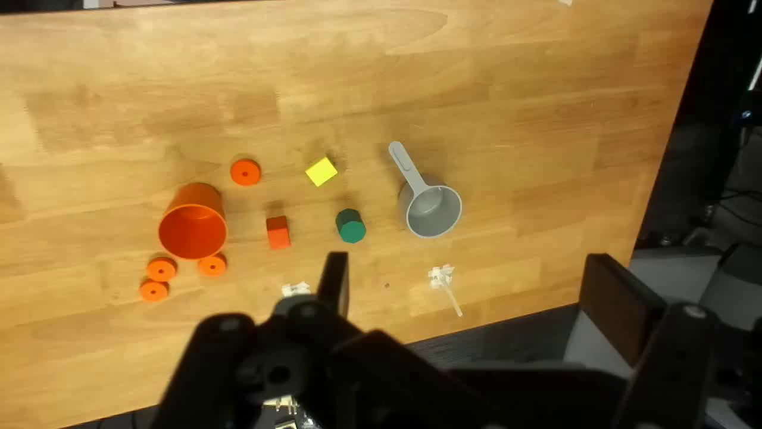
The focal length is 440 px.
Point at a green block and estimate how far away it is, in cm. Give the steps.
Location: (351, 226)
Opposite edges: (343, 209), (357, 242)
Apparent size = √((357 − 343)² + (242 − 209)²) = 36 px
True size ≈ 5.4 cm
Depth = focal length × true size / apparent size = 440 × 5.4 / 36 = 66.0 cm
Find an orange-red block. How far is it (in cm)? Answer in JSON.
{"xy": [278, 232], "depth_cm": 60.0}
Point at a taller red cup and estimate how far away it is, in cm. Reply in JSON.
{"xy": [193, 229], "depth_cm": 57.2}
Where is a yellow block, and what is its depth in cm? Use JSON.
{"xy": [321, 171], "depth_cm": 58.2}
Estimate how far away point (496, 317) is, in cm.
86.6
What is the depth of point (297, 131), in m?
0.58
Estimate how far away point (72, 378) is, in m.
0.67
